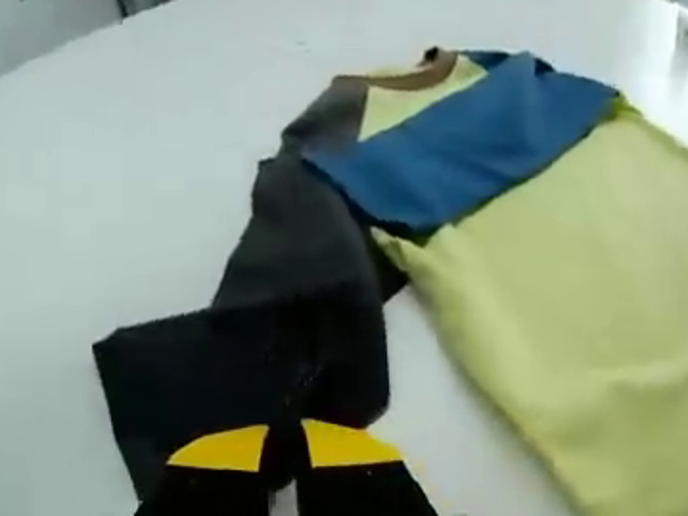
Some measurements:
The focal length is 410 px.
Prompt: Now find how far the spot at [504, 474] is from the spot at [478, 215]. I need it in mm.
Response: 144 millimeters.

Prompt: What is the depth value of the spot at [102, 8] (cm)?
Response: 177 centimeters.

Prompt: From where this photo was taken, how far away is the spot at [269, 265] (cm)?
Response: 20 centimeters.

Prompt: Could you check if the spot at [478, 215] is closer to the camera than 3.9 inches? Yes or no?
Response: No.

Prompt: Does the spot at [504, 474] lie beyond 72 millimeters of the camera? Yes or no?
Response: Yes.

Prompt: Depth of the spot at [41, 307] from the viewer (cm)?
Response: 20 centimeters.

